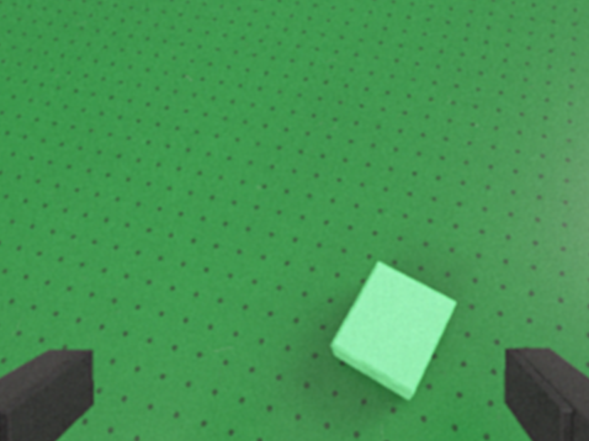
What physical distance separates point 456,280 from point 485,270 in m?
0.01

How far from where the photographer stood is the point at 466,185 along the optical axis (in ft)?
0.69

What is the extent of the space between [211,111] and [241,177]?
4.5 cm

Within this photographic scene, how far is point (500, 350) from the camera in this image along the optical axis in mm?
181

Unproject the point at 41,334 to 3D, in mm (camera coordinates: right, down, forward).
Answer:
(-104, 46, 214)

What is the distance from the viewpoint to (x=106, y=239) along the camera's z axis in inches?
8.98

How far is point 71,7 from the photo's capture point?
303mm

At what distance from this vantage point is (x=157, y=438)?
18.9 cm

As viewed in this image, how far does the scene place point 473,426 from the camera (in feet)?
0.57

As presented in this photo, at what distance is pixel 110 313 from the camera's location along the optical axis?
21.3cm

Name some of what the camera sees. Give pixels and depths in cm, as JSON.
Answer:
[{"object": "block", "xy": [392, 329], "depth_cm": 16.9}]

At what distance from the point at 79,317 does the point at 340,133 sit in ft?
0.46

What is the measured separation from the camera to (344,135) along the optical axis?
0.764ft

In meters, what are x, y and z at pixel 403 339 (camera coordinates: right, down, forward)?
(0.038, 0.041, 0.167)
